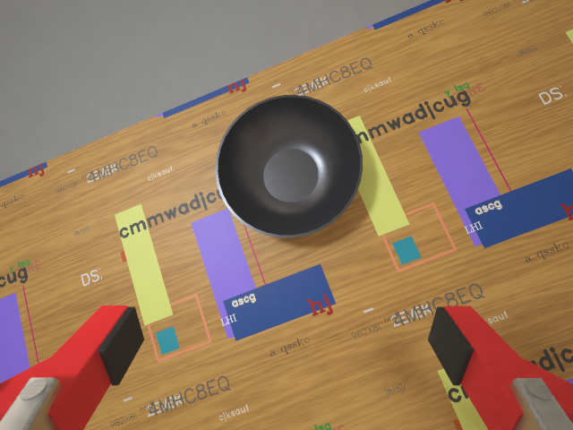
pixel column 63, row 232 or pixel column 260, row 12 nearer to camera pixel column 63, row 232
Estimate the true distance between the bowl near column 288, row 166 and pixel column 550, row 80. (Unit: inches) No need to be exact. 14
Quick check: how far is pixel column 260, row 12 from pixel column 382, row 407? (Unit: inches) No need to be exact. 52
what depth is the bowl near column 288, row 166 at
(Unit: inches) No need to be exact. 15
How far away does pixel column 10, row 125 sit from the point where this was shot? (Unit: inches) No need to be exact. 46
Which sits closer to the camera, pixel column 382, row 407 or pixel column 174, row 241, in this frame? pixel column 382, row 407
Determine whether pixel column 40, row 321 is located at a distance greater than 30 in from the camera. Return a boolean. false
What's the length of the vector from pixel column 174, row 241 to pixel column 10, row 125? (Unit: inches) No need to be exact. 52
